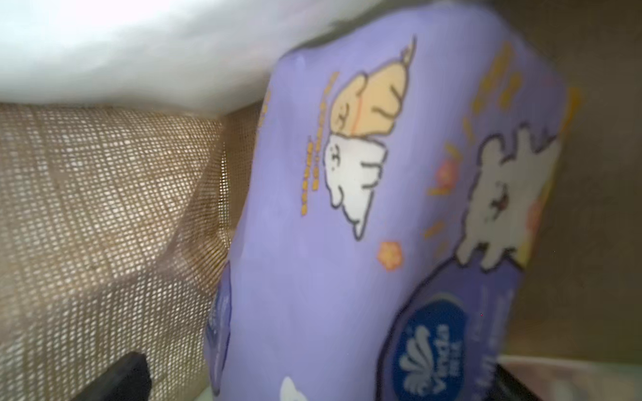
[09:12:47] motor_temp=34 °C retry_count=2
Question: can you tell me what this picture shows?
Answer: a blurry close-up of a purple vinda pack with cartoon dogs on it, next to some beige woven fabric and something white.

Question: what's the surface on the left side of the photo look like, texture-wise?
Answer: it has a coarse, woven texture like beige burlap or mesh fabric.

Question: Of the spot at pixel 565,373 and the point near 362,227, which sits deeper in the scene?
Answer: The spot at pixel 565,373.

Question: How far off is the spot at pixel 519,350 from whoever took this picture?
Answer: Around 13.4 centimetres.

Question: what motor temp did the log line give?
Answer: 34 °c

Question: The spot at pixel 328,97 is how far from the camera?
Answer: Around 7.4 centimetres.

